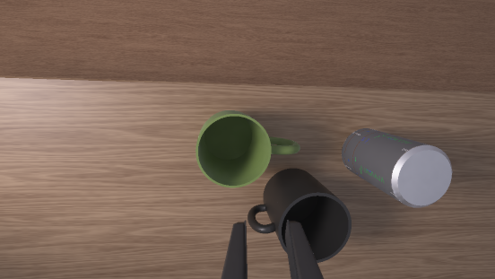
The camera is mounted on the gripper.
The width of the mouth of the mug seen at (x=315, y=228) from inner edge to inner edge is 3.0 inches.
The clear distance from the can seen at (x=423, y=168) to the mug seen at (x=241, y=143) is 3.1 inches.
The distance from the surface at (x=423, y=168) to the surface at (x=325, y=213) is 5.4 inches.
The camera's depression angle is 77°.
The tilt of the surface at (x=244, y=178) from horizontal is 89°.
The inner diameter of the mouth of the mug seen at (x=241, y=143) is 2.8 inches.
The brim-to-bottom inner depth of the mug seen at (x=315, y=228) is 3.6 inches.
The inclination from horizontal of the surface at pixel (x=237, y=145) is 0°.
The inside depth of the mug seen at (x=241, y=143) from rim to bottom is 3.5 inches.
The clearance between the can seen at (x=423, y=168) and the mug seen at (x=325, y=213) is 1.7 inches.
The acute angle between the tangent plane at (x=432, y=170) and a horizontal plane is 0°.
